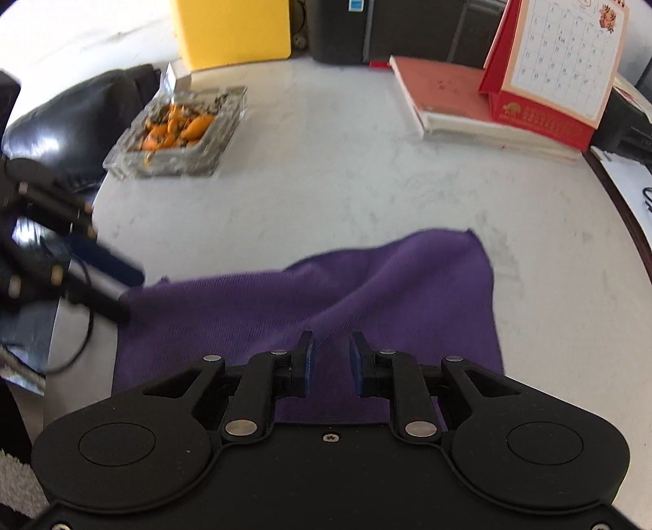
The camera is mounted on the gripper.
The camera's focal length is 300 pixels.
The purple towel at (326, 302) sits 21 cm from the camera.
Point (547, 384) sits 18 cm from the camera.
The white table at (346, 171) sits 28 cm from the camera.
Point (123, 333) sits 19 cm from the camera.
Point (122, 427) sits 5 cm from the camera.
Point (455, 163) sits 30 cm from the camera.
